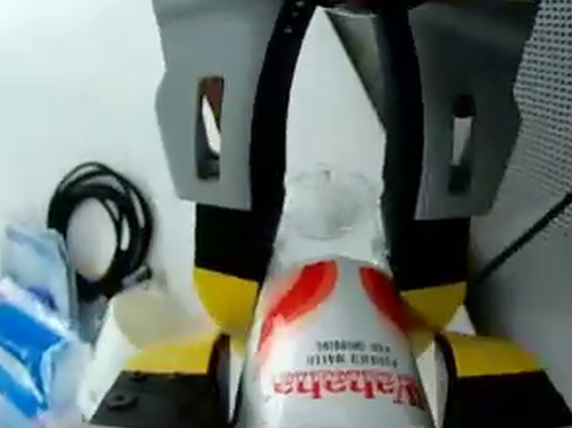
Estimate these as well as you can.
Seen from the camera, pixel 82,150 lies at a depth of 32.5 centimeters.
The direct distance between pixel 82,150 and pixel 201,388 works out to 30.1 centimeters.
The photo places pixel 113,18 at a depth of 35.5 centimeters.
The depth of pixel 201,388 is 8.5 centimeters.
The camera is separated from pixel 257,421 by 8.0 centimeters.
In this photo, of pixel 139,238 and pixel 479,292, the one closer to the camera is pixel 479,292.
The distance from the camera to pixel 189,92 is 9.5 centimeters.
